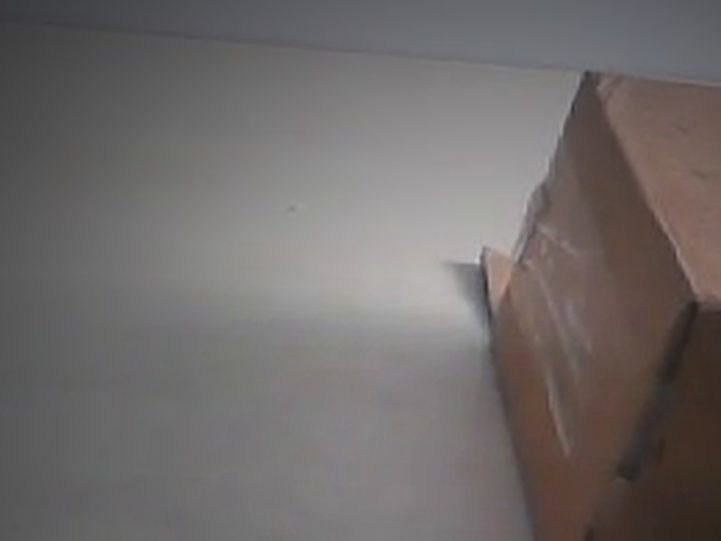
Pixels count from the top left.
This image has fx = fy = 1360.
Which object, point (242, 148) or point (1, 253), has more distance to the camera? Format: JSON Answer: {"answer": "point (242, 148)"}
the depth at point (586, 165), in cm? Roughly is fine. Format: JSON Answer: {"answer_cm": 41}
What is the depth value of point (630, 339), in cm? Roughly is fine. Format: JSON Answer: {"answer_cm": 35}
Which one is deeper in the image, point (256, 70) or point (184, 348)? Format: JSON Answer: {"answer": "point (256, 70)"}
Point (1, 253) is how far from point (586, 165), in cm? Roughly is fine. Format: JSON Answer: {"answer_cm": 21}
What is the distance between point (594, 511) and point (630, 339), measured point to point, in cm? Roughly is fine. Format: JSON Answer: {"answer_cm": 5}
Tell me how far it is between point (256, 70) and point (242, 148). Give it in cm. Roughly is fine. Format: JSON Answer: {"answer_cm": 8}
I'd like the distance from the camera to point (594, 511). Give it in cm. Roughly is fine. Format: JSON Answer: {"answer_cm": 36}
